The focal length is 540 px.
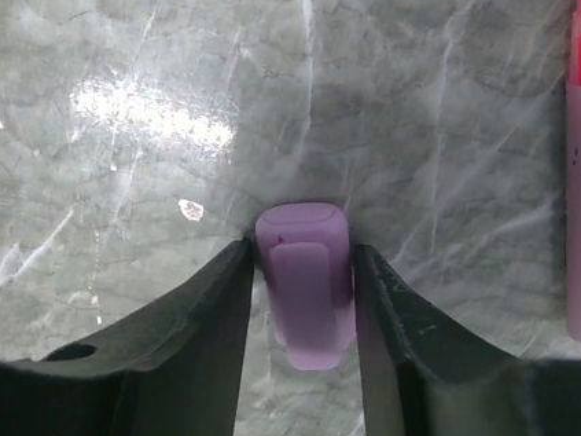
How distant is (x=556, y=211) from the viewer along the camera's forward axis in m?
0.140

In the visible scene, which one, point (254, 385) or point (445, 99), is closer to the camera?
point (445, 99)

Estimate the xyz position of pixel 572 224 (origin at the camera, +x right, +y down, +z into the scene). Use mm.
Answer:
(74, 2, 137)

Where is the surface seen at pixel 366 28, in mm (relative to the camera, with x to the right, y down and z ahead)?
(18, -44, 122)

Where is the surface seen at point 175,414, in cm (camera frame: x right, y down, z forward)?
(-1.6, 2.7, 7.8)

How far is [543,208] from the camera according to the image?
0.459ft

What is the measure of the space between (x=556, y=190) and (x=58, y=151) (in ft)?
0.434

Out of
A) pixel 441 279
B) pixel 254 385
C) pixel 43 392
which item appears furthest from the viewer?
pixel 254 385

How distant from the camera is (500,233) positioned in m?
0.145

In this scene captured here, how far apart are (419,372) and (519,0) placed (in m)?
0.093

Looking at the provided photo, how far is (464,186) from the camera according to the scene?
13.9cm

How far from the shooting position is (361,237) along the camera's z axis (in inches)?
5.88

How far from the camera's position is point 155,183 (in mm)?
147

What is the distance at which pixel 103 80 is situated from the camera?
0.135 m

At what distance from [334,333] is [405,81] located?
0.231 ft

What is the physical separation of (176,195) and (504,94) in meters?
0.089

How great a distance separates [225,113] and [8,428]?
3.97 inches

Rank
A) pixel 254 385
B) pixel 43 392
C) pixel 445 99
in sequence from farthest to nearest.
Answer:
1. pixel 254 385
2. pixel 445 99
3. pixel 43 392

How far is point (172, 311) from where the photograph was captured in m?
0.096

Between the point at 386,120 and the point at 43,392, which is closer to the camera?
the point at 43,392

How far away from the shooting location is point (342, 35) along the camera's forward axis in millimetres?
124

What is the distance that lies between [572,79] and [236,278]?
0.294 feet
